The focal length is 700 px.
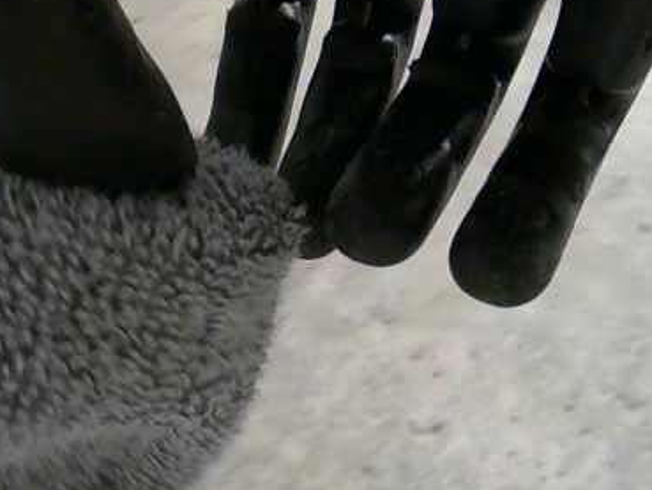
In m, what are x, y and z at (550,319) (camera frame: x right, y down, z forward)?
(0.183, 0.061, 0.577)

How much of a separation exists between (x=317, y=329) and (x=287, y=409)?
0.232ft

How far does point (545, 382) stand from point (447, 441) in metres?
0.09

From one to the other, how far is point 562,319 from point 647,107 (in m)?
0.26

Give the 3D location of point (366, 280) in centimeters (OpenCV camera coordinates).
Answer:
(3.3, 3.0, 58.7)

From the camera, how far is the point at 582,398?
54.4 centimetres

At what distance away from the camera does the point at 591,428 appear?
0.53 metres

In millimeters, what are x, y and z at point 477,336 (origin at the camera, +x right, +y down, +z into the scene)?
(122, 75, 565)

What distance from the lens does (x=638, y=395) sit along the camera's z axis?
0.55m

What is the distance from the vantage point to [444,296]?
0.58 meters

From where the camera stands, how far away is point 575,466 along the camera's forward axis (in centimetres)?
51.7

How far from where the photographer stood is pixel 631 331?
576mm

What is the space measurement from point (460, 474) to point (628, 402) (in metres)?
0.15

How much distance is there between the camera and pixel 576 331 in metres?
0.57

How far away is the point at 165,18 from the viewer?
70.9 centimetres

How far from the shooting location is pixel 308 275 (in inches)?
23.11
